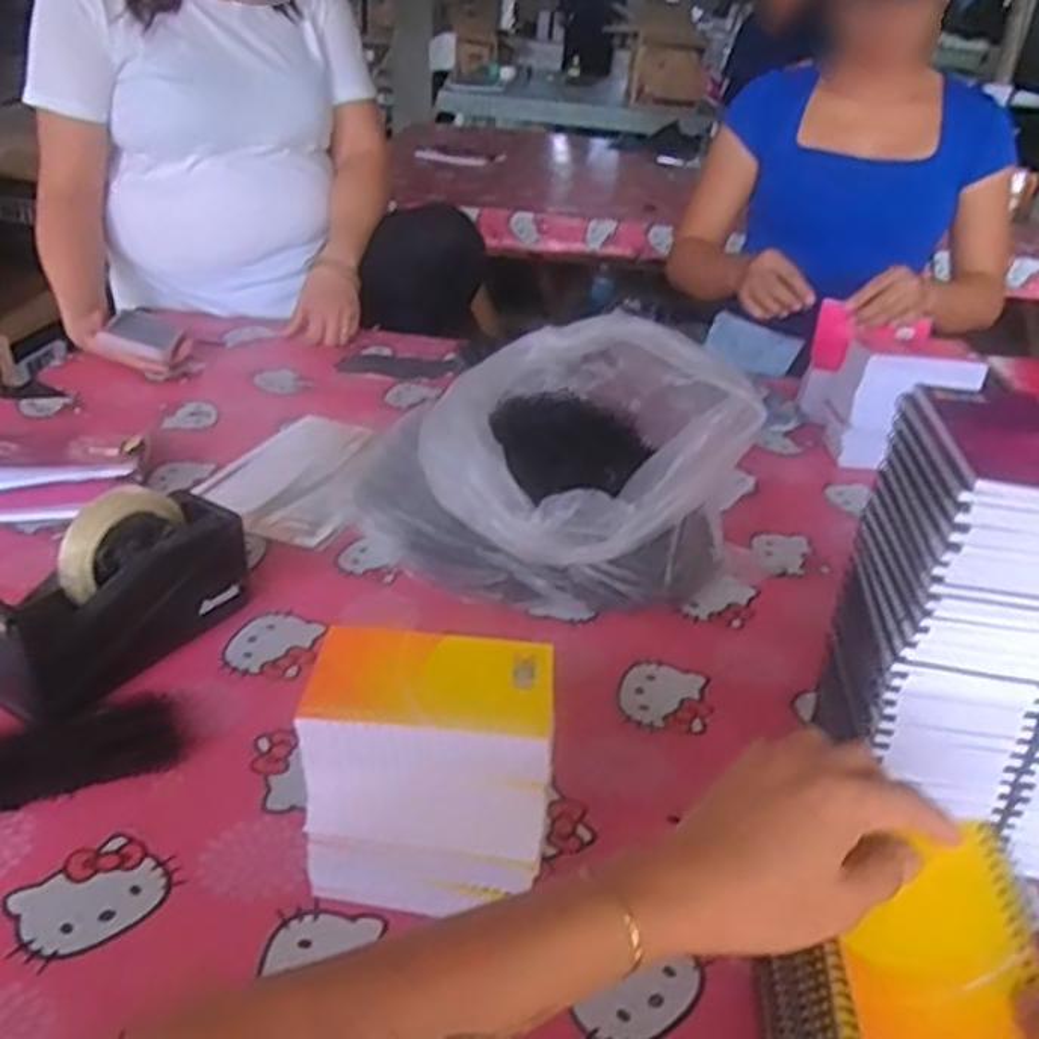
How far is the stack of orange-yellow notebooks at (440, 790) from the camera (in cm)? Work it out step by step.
Opposite edges: (424, 632), (424, 915)
Physical span ~ 16.4 cm
Span in pixels = 915 - 632 = 283 px
Focal length ~ 930 px
Distance from the camera = focal length * physical span / span in pixels = 930 * 16.4 / 283 = 53.9 cm
